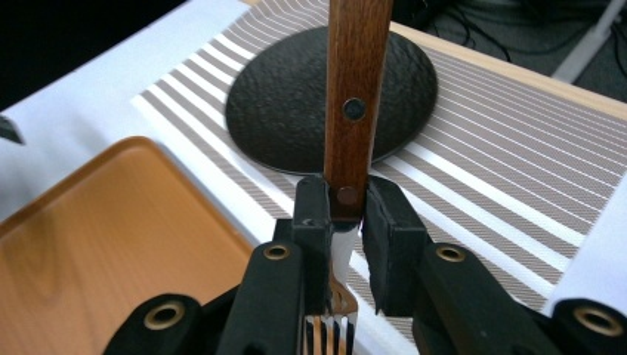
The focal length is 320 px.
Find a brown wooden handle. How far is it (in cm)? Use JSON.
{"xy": [358, 17], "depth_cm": 7.1}
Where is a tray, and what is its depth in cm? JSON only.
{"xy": [123, 238], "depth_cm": 28.3}
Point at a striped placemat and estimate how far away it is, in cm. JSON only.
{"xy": [507, 172], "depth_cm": 26.1}
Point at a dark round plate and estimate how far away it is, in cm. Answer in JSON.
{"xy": [277, 95], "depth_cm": 34.3}
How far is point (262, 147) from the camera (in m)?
0.296
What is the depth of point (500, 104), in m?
0.302
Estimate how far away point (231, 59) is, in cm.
40.7
